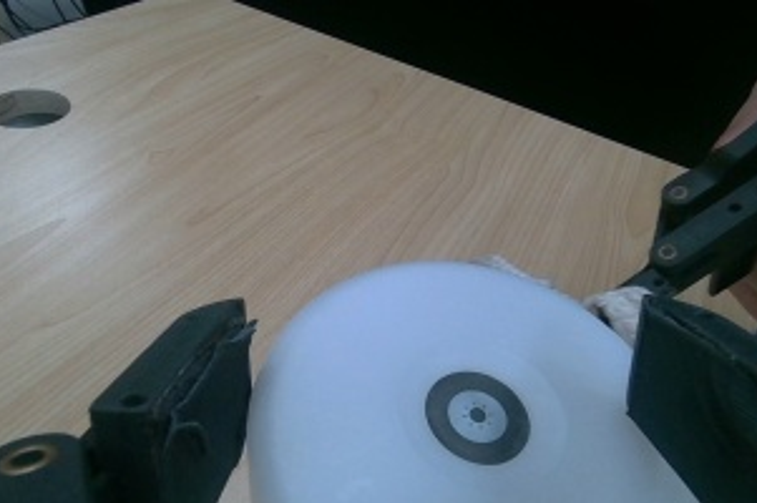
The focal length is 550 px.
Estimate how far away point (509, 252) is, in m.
0.321
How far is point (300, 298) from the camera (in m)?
0.274
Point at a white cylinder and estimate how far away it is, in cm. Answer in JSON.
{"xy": [461, 481], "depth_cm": 8.0}
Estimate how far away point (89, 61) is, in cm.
39.9
